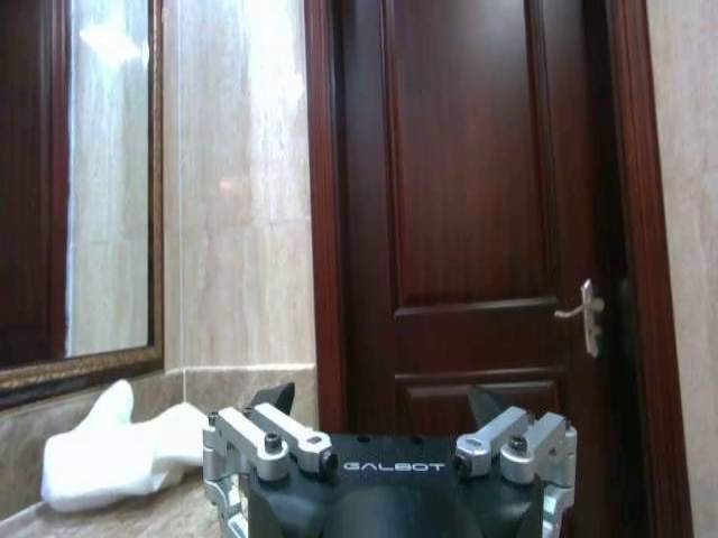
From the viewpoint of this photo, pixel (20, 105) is 116.4 centimetres away.
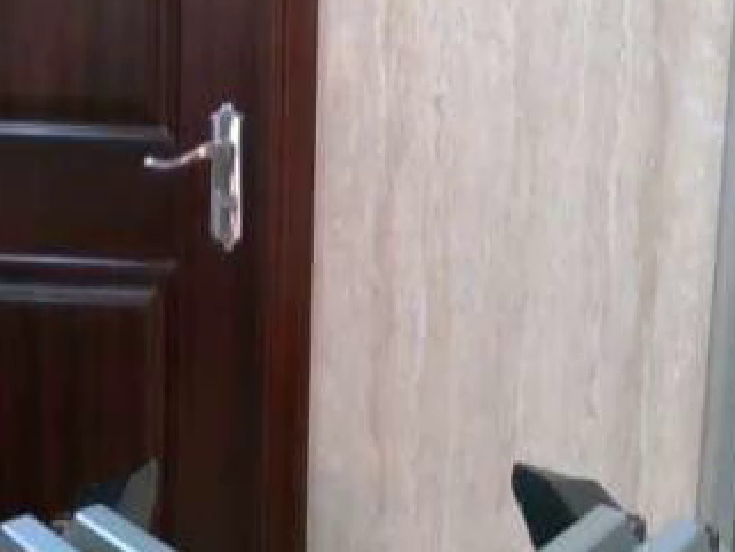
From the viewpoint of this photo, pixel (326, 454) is 88.6 centimetres away.
